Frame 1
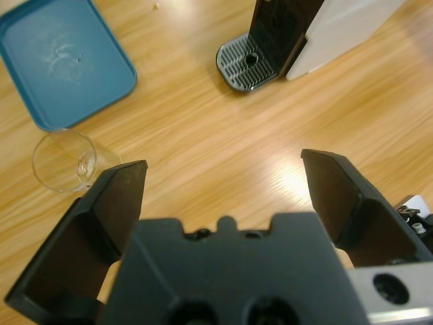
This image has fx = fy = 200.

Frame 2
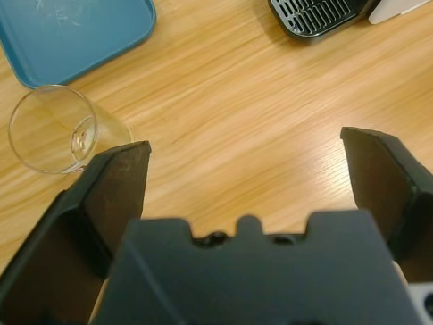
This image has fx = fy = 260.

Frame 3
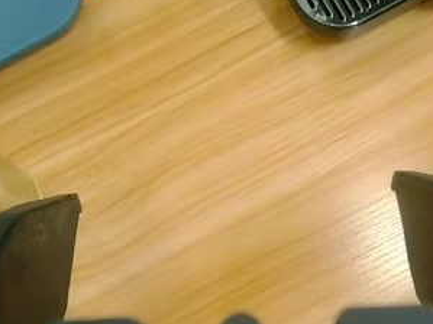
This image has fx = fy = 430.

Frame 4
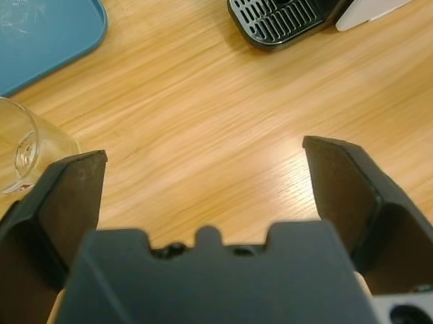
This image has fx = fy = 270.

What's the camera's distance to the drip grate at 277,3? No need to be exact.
0.28 m.
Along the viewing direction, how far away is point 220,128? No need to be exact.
0.28 m.
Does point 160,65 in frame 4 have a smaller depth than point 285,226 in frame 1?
No.
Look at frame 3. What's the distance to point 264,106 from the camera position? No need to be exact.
0.29 m.
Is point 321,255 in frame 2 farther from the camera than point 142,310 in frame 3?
No.
